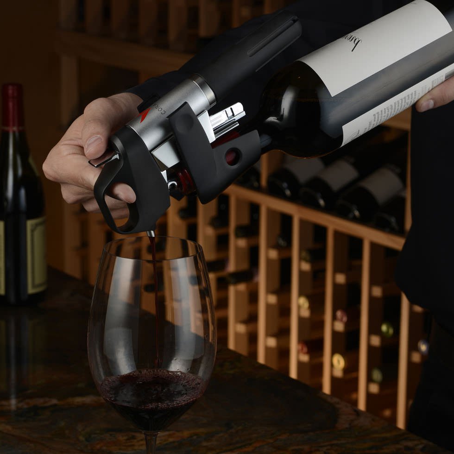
So how far away from us is the wine bottle at 16,210 in this picture? A rough figure will do.
Answer:
163 cm
So how far away from us is the wine pouring device at 189,134 in this picture? A rough figure will do.
Answer:
101 cm
So how far away from us is the wine glass at 152,329 in this picture? A rough figure will do.
Answer:
101 cm
So how far away from us is pixel 114,320 in this picture? A rough figure will do.
Answer:
100 cm
So how far away from us is pixel 28,224 in this picture? A rough figure will do.
Answer:
157 cm
So how far away from us is pixel 436,127 in this picture? A rough figure will do.
Answer:
155 cm
I'd like the distance from the camera to pixel 155,171. A rough figure will do.
Answer:
102 cm
Please compute the straight-line distance between the wine glass at 152,329 and the wine pouring device at 189,134. A rough figure will do.
Answer:
17 cm
